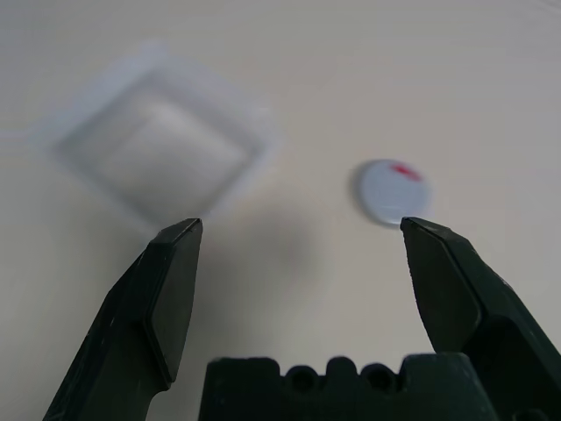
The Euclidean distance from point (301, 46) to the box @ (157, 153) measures 15.0 centimeters.
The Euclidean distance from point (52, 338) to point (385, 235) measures 19.3 centimeters.
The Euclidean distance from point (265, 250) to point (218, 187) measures 5.1 centimeters.
